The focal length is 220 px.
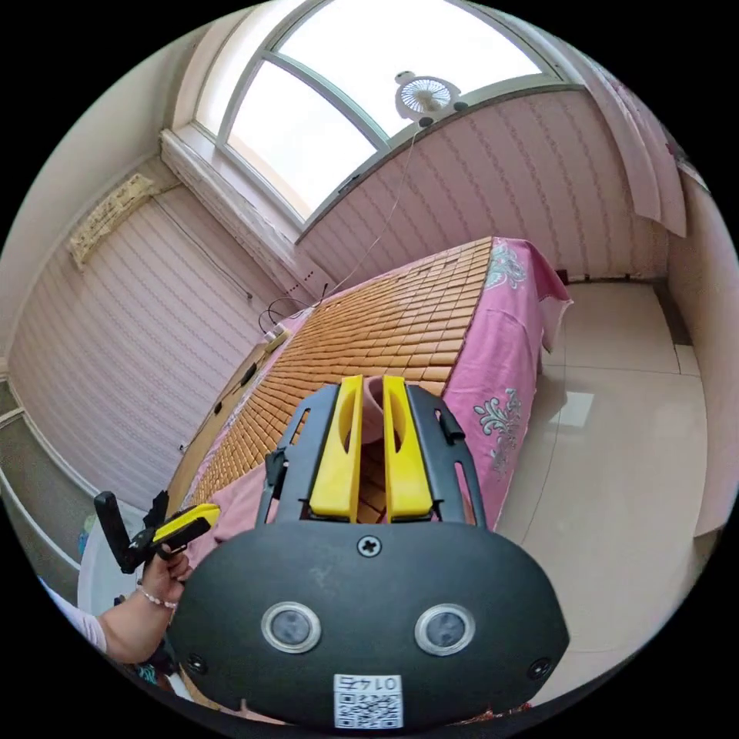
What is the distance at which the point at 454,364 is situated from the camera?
0.912 feet

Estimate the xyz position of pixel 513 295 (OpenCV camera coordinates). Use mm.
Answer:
(242, -139, 306)

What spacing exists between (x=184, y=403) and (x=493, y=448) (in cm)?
214.2

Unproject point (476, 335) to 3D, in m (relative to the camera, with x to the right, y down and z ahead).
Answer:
(0.152, -0.060, 0.287)

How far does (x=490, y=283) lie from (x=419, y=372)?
215 mm

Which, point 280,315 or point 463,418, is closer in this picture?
point 463,418

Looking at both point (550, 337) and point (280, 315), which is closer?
point (550, 337)

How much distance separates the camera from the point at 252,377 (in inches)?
42.85

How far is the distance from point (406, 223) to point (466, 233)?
1.130ft

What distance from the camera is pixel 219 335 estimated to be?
1629mm

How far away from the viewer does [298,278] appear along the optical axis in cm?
169.3

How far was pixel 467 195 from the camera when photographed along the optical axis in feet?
2.403

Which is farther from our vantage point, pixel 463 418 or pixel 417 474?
pixel 463 418

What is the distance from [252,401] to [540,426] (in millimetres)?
1079

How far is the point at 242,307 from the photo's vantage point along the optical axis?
5.752 ft

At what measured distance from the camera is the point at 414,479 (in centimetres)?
6.7

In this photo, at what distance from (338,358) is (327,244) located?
1.330 meters

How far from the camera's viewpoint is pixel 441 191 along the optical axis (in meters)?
0.778

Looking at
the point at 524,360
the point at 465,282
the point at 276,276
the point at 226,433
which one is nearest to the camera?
the point at 524,360

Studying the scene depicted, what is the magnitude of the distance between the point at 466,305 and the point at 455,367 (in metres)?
0.134

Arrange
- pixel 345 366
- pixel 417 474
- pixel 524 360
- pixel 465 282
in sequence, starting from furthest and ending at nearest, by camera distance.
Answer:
pixel 345 366
pixel 465 282
pixel 524 360
pixel 417 474

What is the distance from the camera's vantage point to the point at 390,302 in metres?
0.536

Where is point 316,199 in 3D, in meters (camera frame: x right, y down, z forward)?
(-0.449, -1.452, 1.390)
